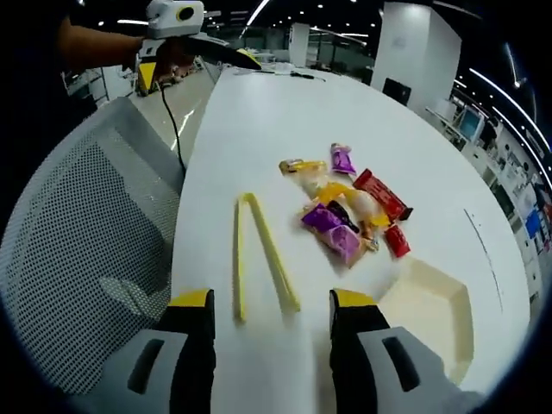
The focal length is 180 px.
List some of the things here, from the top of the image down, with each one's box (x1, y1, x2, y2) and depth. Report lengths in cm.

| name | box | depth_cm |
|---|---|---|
| computer monitor | [382, 78, 411, 106] | 167.9 |
| purple candy | [331, 144, 356, 175] | 26.2 |
| yellow wrapped snack | [279, 159, 327, 175] | 25.7 |
| red candy bar | [353, 169, 413, 223] | 20.3 |
| yellow wrapped snack | [317, 182, 354, 205] | 21.9 |
| yellow wrapped snack | [344, 189, 391, 228] | 20.3 |
| yellow tongs | [235, 193, 300, 322] | 17.7 |
| purple candy | [302, 204, 343, 234] | 18.7 |
| red candy bar | [385, 225, 411, 259] | 18.3 |
| purple candy | [325, 225, 361, 263] | 17.1 |

